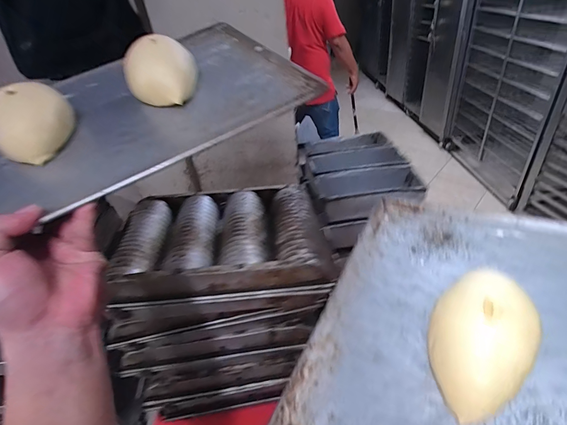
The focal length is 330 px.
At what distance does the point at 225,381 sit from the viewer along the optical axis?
70.4 centimetres

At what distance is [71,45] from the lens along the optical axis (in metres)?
0.68

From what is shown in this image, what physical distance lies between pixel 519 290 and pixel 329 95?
2.32m

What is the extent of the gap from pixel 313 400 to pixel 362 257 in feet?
0.55

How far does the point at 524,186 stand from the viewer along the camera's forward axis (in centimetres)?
223.6

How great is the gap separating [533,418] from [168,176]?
1.08 meters

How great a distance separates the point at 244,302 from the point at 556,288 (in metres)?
0.42

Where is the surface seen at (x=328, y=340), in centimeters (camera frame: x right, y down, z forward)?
(4.6, 13.3, 33.7)

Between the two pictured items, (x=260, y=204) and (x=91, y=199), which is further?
(x=260, y=204)

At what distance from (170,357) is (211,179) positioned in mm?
675

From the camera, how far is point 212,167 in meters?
1.18

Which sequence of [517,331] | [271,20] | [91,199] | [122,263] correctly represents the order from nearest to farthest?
1. [517,331]
2. [91,199]
3. [122,263]
4. [271,20]

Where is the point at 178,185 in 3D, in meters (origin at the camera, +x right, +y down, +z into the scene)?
(-0.386, -0.098, 1.197)

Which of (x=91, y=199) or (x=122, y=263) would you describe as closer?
(x=91, y=199)

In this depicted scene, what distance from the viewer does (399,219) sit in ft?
1.39

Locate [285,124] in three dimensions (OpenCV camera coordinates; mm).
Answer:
(6, -297, 1100)

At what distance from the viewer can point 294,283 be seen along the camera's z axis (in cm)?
54.7

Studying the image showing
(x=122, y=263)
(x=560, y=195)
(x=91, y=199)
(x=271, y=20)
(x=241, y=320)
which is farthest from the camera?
(x=560, y=195)

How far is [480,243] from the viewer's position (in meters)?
0.37

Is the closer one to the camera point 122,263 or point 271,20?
point 122,263

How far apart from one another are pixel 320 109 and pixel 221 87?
2.17 m

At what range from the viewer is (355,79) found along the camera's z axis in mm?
2431

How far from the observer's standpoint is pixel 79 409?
27.2 centimetres
